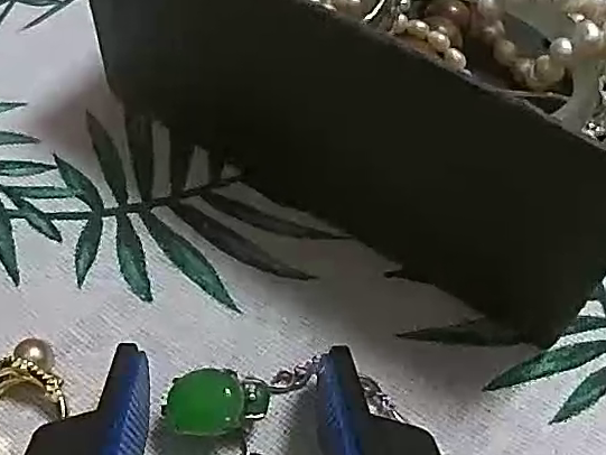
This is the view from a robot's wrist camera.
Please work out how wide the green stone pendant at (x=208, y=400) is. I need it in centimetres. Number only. 1.2
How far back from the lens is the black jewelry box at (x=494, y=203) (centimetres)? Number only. 11.2
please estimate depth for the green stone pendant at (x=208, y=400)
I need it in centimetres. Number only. 11.8
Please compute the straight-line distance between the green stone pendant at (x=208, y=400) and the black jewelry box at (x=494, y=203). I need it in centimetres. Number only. 6.0
